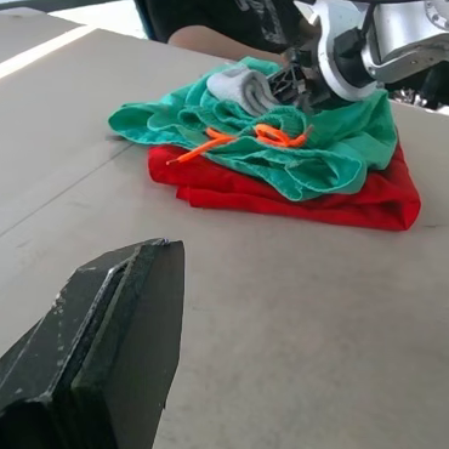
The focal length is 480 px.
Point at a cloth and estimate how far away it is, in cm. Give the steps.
Location: (351, 138)
Edges: (110, 125), (393, 151)
Apparent span = √((393 − 110)² + (151 − 125)²) = 284 px
True span ≈ 25.0 cm
Distance = focal length × true span ÷ apparent span = 480 × 25.0 ÷ 284 = 42.3 cm
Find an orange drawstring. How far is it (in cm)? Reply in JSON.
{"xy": [268, 135], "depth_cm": 37.7}
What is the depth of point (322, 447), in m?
0.218
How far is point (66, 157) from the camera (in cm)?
41.1
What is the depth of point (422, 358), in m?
0.269
